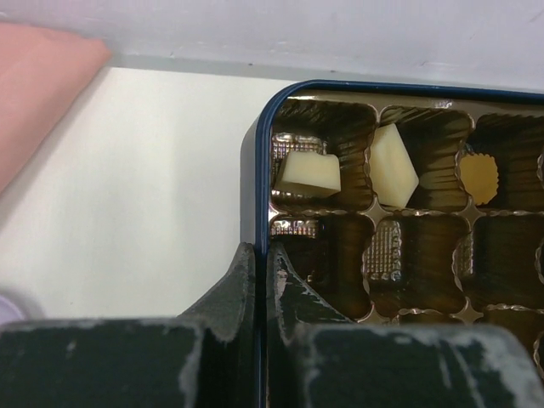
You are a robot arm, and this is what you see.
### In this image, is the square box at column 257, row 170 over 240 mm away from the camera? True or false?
false

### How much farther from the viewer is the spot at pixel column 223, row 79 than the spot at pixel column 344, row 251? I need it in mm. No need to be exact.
Close to 172 mm.

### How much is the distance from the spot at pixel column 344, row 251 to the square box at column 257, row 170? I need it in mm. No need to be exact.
Close to 67 mm.

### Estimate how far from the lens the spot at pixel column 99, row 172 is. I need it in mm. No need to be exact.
It's about 281 mm away.

